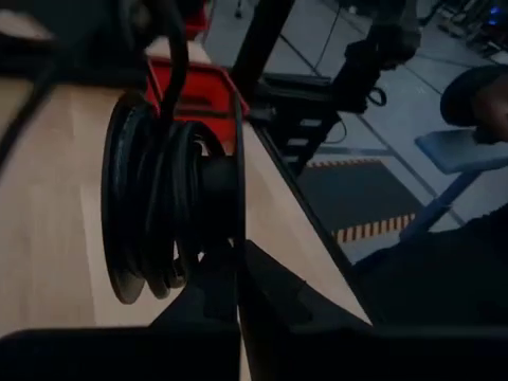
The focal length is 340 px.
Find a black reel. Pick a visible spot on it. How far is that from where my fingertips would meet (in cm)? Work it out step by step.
Where the fingertips would meet: at (237, 253), depth ~ 11.0 cm
Black reel: at (174, 188), depth ~ 10.3 cm
Ahead = object depth - fingertip depth = 10.3 - 11.0 = -0.7 cm
Right of the fingertips ~ -1.9 cm
Down from the fingertips ~ -2.0 cm
Total distance = sqrt(ahead**2 + right**2 + down**2) = sqrt((-0.7)**2 + (-1.9)**2 + (-2.0)**2) = 2.8 cm
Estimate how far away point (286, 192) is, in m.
0.422
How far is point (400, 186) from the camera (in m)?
2.033
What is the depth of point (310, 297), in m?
0.067
